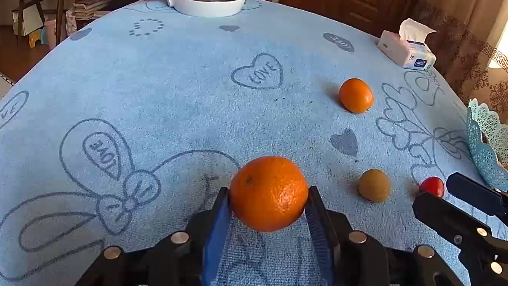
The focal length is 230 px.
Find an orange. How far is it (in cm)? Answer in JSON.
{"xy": [267, 191], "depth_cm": 10.0}
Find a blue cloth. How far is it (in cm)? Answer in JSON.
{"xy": [121, 136], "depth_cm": 15.8}
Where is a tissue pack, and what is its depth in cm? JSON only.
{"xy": [407, 49], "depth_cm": 39.8}
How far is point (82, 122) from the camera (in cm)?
15.2
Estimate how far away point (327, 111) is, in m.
0.245
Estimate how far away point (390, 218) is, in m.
0.164
